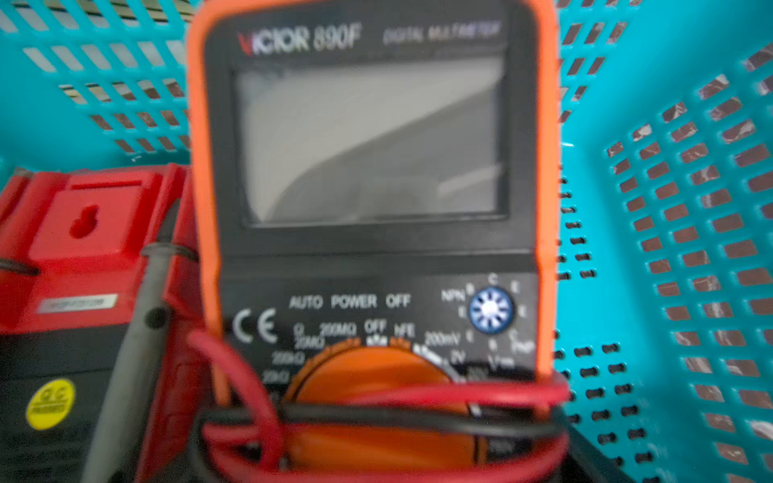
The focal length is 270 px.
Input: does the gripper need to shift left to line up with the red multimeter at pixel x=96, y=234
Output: yes
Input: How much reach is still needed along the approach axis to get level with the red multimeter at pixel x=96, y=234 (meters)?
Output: approx. 0.023 meters
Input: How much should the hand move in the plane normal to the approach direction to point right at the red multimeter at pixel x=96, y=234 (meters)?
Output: left: 0.101 meters; up: 0.047 meters
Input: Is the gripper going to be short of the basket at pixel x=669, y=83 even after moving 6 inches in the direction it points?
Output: no
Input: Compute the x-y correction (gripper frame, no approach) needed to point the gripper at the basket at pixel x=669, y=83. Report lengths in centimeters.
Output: right: 13.5 centimeters; up: 9.2 centimeters
